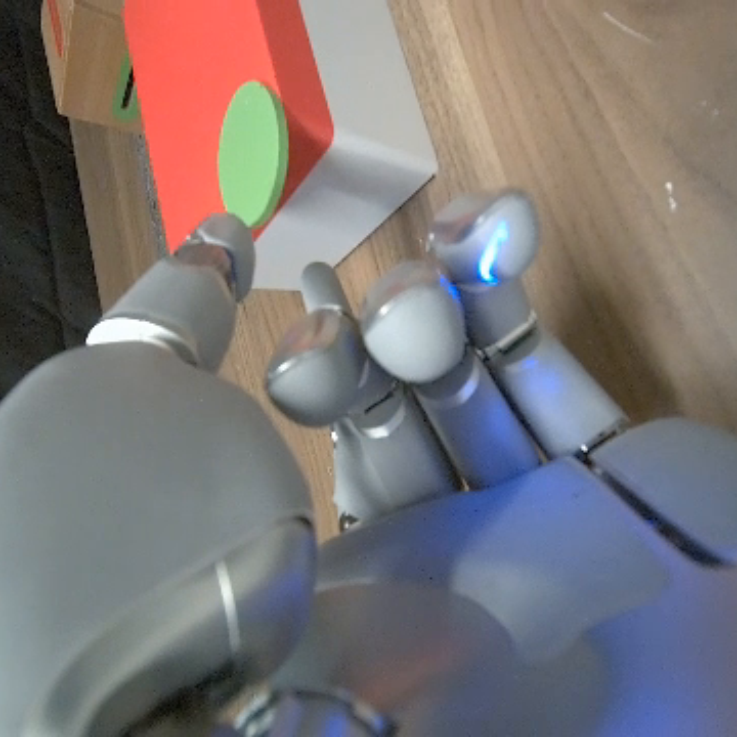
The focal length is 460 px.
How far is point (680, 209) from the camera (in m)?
0.14
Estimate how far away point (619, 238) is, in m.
0.15
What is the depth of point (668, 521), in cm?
6.5
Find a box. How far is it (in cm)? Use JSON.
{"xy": [293, 62], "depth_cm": 16.2}
